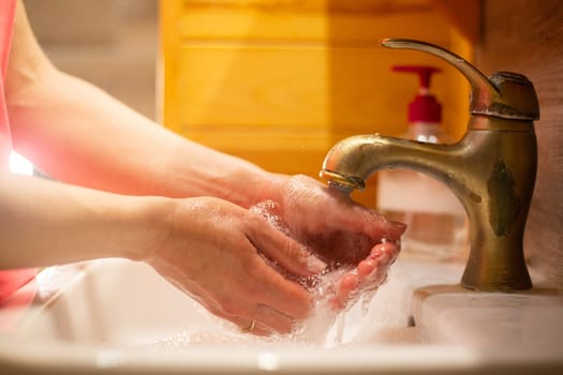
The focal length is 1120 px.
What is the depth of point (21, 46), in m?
0.934
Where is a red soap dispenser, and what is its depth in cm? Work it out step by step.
Position in the image: (423, 190)
Opposite edges: (412, 65), (433, 260)
Size in pixels = √((433 − 412)² + (260 − 65)²) = 196 px
Actual size ≈ 18.5 cm
Depth = focal length × actual size ÷ size in pixels = 1120 × 18.5 ÷ 196 = 105.7 cm
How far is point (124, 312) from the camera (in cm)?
96.1
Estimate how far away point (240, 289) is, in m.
0.776
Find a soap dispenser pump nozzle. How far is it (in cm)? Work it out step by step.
Position in the image: (424, 96)
Opposite edges: (415, 65), (430, 122)
Size in pixels = √((430 − 415)² + (122 − 65)²) = 59 px
Actual size ≈ 5.5 cm
Depth = focal length × actual size ÷ size in pixels = 1120 × 5.5 ÷ 59 = 104.4 cm
